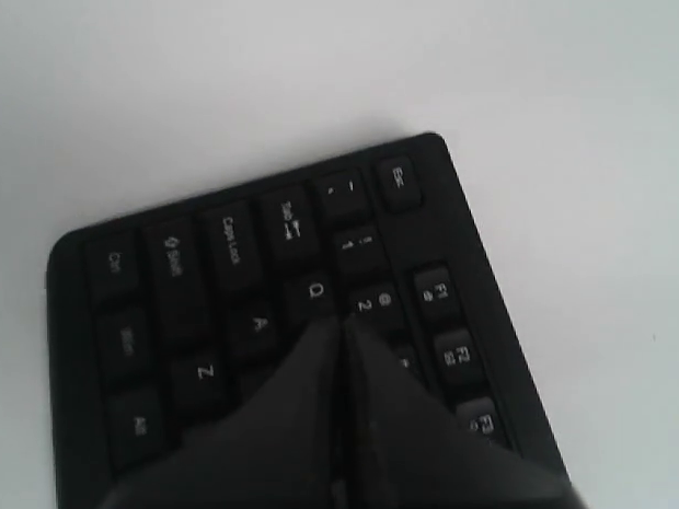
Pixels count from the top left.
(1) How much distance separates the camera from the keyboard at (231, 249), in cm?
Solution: ~17.2 cm
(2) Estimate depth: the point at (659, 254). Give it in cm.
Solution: ~19.1 cm
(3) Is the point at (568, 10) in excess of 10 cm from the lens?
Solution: yep
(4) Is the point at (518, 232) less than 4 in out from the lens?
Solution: nope
